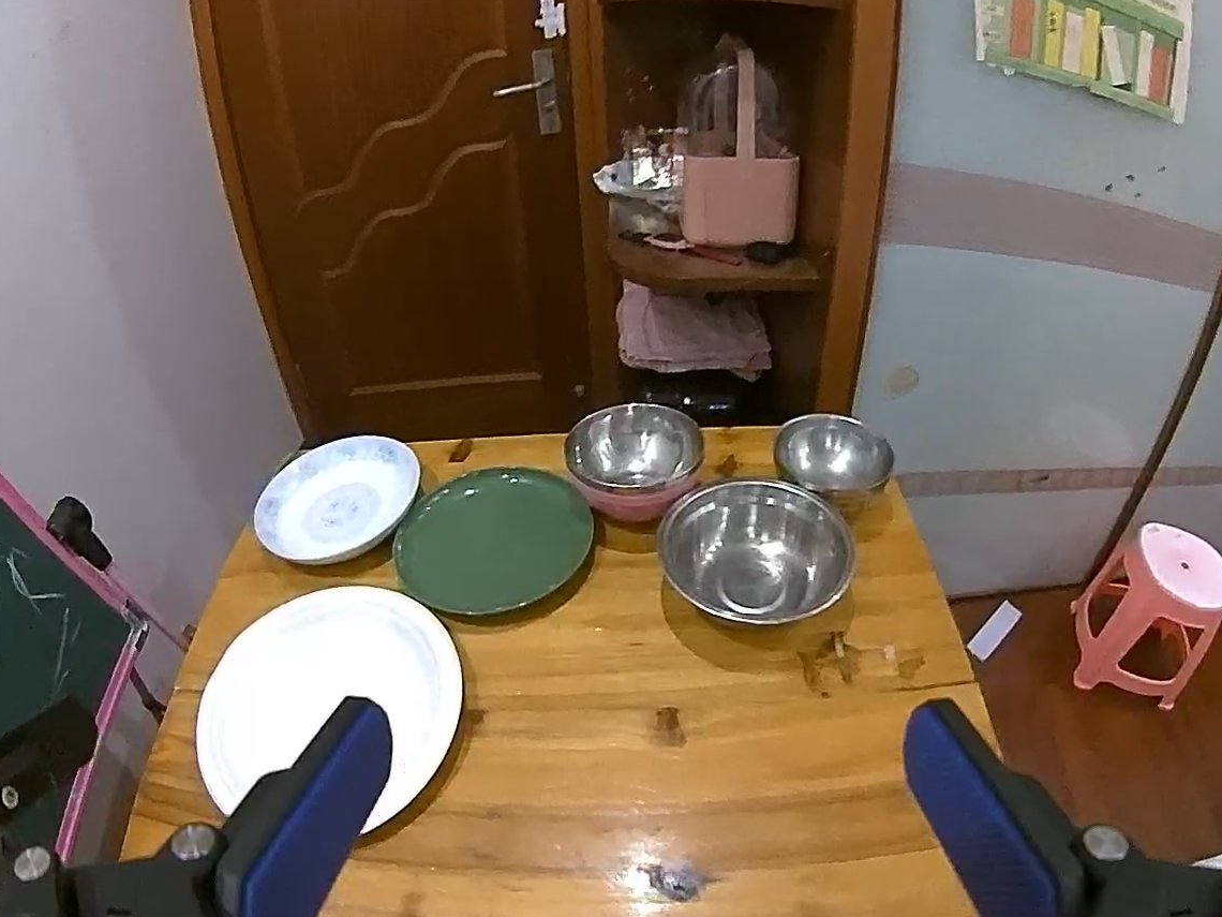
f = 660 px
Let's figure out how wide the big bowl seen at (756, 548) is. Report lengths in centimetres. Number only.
15.4
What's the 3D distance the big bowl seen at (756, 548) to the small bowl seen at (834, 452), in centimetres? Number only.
13.1
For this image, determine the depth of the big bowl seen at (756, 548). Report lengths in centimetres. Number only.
54.2
